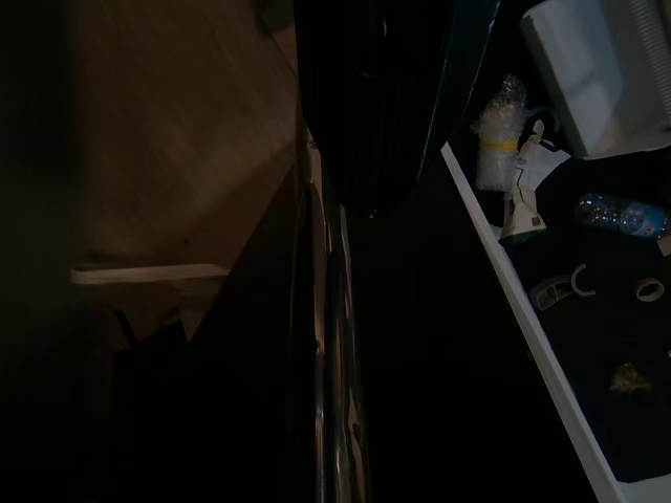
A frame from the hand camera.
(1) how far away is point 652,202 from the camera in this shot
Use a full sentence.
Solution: From the viewpoint of this photo, point 652,202 is 662 millimeters away.
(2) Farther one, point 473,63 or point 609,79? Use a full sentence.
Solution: Looking at point 473,63 and point 609,79, the one further back is point 609,79.
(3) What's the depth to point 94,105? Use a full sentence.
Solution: In this image, the depth of point 94,105 is roughly 757 millimeters.
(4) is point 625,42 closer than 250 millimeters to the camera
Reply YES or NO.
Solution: NO
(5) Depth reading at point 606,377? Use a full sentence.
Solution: Measured from the camera, point 606,377 is 847 millimeters away.
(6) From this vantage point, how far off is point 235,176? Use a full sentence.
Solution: The estimated depth of point 235,176 from the camera is 759 millimeters.
